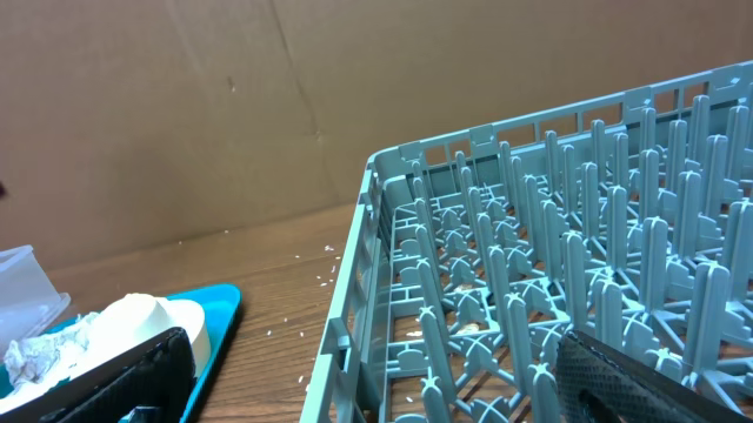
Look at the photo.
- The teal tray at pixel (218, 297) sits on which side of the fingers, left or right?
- Left.
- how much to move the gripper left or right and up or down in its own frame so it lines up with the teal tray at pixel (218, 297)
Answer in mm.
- 195mm to the left and 225mm down.
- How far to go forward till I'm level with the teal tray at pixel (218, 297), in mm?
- About 312mm.
